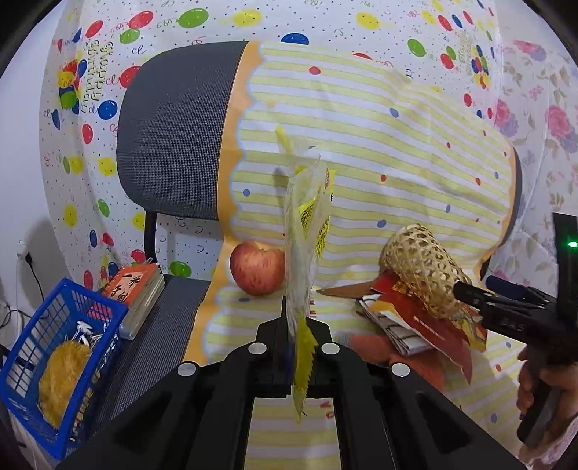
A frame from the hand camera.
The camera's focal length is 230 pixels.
> Can you see whether the surface at (230, 408) or the red apple is farther from the camera? (Use "null" if it's out of view.)
red apple
> Camera distance of the striped cloth at (381, 152) in centimetres? Round it. Number only. (Use "null" if it's out of view.)
26
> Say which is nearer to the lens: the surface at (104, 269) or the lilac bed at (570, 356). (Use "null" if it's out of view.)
null
> How far away from the viewer does the orange book at (135, 290) sit in centimetres? Round it. Number only. (Use "null" if it's out of view.)
21
> Quick one: depth of the surface at (427, 270) in centimetres? Round it. Number only.
24
> Give the pixel coordinates of any basket. (Use "null" if it's out of view.)
(421, 269)
> how far past the surface at (474, 292) is the surface at (227, 219), depth-wise
Use centimetres. Round it. Number only.
16
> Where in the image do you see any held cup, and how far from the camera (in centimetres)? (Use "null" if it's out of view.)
null
